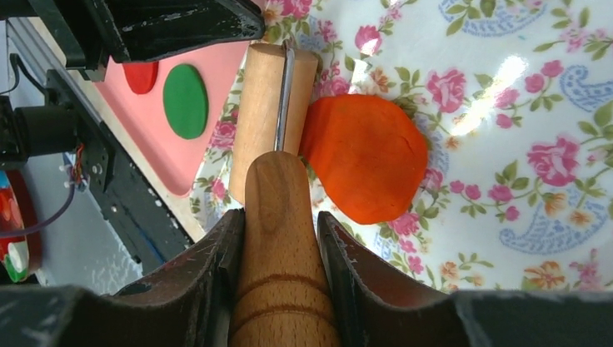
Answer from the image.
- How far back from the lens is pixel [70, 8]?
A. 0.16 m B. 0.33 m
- A.
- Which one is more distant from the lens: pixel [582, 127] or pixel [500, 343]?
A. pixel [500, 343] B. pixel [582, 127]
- B.
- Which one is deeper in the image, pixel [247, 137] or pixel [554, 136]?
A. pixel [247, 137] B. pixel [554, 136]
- A.
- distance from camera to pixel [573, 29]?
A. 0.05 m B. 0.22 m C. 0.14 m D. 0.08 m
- C.
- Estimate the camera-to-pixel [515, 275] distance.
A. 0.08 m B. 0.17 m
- B.
